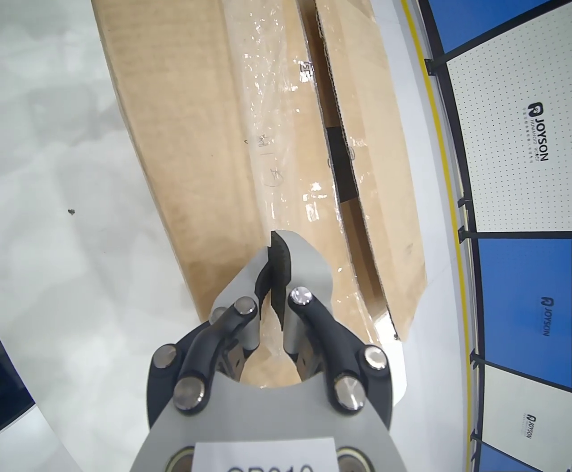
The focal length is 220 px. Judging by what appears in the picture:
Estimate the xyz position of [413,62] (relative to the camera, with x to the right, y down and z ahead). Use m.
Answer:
(1.042, -1.368, 1.565)

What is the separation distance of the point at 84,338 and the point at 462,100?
2483mm

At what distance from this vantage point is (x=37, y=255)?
0.212 m

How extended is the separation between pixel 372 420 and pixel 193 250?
0.117 meters

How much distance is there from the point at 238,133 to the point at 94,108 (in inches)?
8.42

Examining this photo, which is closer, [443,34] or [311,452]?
[311,452]

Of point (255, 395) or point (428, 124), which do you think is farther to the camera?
point (428, 124)

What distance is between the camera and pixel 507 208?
1.640 meters

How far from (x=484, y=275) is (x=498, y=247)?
31.0 cm

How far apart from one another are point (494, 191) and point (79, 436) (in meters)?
2.530

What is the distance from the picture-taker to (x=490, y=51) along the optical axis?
1.324m

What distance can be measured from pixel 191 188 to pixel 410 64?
2.193 metres

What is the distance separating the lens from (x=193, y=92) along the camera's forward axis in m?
0.131

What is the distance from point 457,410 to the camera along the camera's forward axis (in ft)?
6.601

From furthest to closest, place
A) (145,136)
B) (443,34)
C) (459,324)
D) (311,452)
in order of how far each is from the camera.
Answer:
(459,324) → (443,34) → (145,136) → (311,452)

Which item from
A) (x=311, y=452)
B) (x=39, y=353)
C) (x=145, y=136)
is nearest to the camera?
(x=311, y=452)

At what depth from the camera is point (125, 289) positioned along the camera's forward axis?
0.825 feet

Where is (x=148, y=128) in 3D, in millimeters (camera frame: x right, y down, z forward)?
(-74, -62, 121)

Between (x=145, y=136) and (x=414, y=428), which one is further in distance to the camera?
(x=414, y=428)

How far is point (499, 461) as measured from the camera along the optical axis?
221.5 cm

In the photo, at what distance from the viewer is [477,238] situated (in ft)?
6.203

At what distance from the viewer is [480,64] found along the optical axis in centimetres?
140.9

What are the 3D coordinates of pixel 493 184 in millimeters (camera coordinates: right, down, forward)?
(1742, -445, 1661)
